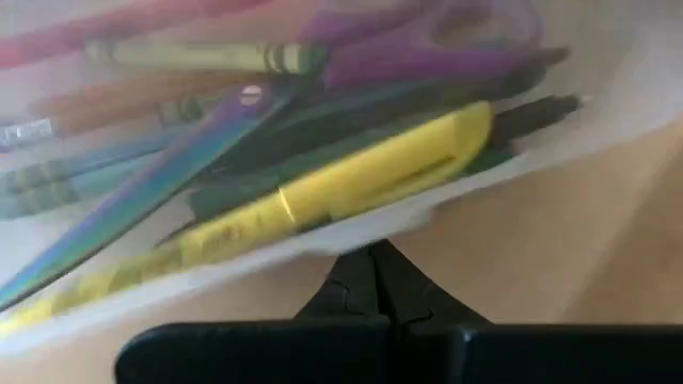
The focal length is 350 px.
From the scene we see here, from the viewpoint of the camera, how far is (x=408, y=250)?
5.01 inches

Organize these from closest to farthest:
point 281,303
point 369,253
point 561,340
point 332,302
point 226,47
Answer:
point 561,340, point 332,302, point 369,253, point 281,303, point 226,47

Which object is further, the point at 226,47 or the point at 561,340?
the point at 226,47

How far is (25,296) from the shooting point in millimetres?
112

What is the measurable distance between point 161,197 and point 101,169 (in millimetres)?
26

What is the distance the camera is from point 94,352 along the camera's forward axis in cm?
11.1

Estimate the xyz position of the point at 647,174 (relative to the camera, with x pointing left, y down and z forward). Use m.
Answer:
(-0.127, -0.009, 0.144)

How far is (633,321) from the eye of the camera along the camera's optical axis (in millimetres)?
127

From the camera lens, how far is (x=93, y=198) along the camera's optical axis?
0.403 feet

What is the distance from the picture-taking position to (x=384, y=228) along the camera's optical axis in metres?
0.128

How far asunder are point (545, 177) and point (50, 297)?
185 mm

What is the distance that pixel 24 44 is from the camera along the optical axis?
0.136 metres

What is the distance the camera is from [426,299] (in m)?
0.066

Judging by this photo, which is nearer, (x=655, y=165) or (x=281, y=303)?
(x=281, y=303)

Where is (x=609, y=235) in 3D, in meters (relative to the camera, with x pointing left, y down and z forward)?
(-0.105, 0.016, 0.135)

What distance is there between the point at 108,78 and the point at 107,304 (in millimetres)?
87

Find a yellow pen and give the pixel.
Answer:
[352, 176]
